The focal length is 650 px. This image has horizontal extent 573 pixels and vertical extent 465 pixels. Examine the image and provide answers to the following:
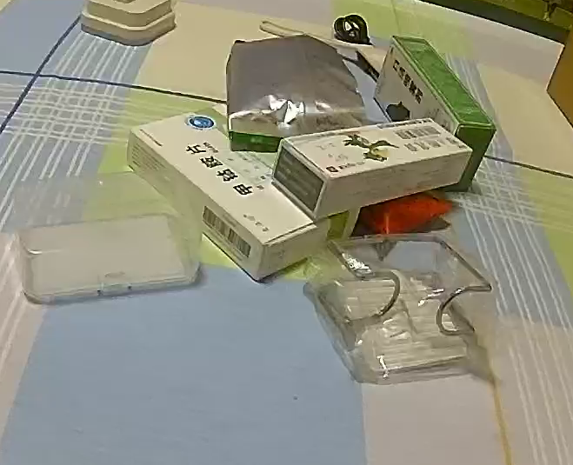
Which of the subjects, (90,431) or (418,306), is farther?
(418,306)

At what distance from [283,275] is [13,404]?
0.15 m

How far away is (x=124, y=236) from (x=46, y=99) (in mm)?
154

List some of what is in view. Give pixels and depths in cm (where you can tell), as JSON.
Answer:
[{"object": "clear flat case", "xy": [105, 256]}, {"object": "white plug adapter", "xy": [131, 13], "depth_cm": 48.1}, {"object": "silver foil pouch", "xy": [291, 83], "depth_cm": 38.9}, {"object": "white medicine box", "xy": [223, 191], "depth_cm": 33.4}, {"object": "red packet", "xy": [404, 213], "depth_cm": 36.8}, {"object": "green box", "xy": [439, 104], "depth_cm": 41.1}]

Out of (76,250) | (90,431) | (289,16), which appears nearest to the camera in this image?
(90,431)

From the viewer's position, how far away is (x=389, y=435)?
0.27m

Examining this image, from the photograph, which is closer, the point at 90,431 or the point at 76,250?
the point at 90,431

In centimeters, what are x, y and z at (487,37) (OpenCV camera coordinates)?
(22.4, -22.1, 67.8)

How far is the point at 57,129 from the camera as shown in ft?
1.29

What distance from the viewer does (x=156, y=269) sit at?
0.31 meters

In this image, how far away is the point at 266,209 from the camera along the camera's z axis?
0.33 m

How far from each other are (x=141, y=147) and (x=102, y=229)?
0.192 feet

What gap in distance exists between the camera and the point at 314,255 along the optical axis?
344mm

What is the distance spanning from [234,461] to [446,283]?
0.543 ft

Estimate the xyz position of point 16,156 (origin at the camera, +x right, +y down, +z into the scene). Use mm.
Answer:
(-161, -50, 366)

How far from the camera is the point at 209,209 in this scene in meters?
0.33

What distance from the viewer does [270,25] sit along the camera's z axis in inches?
22.20

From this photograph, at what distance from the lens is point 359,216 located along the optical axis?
361mm
